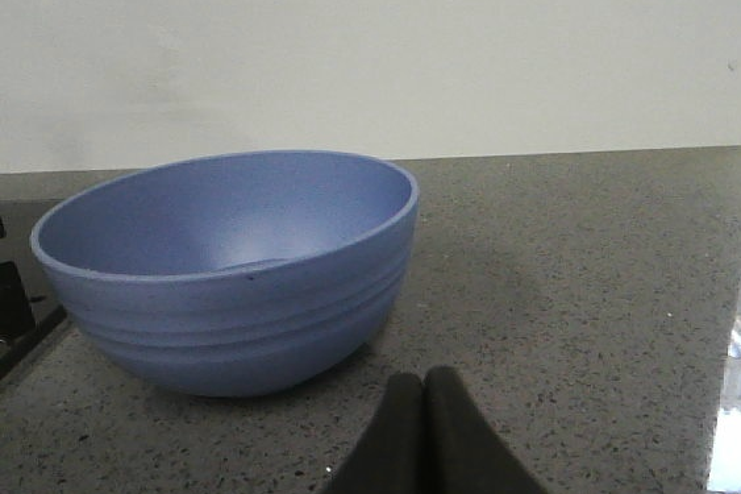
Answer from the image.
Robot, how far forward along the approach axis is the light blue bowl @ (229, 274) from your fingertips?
~8.5 centimetres

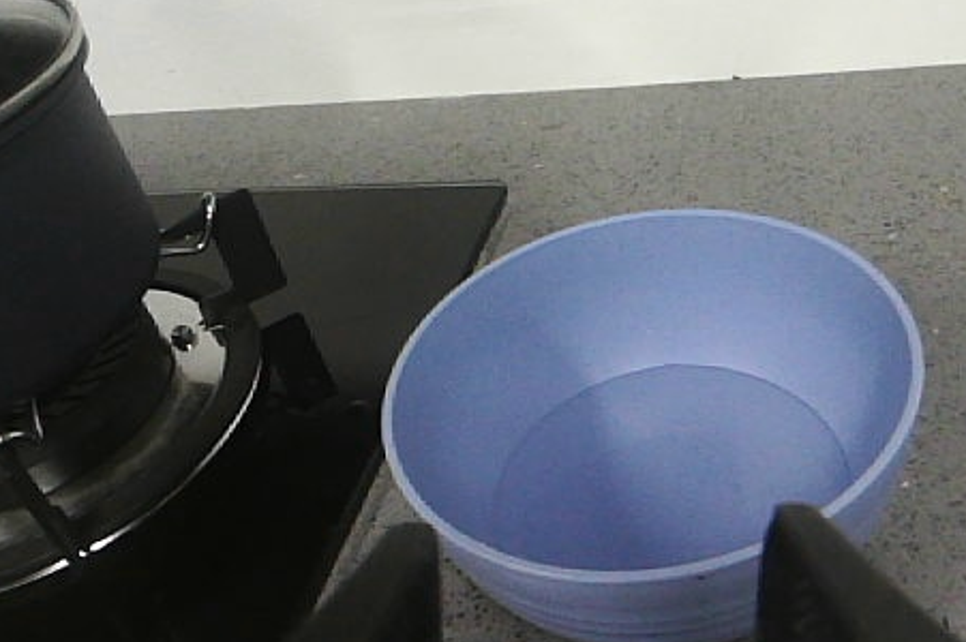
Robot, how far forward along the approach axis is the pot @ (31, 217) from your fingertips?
~20.8 centimetres

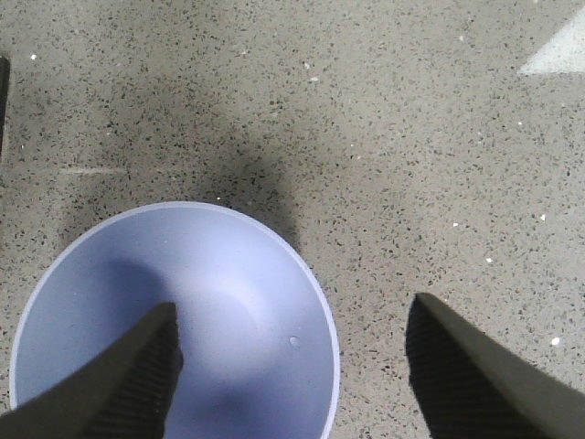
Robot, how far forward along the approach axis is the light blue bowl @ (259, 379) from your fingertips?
~10.3 centimetres

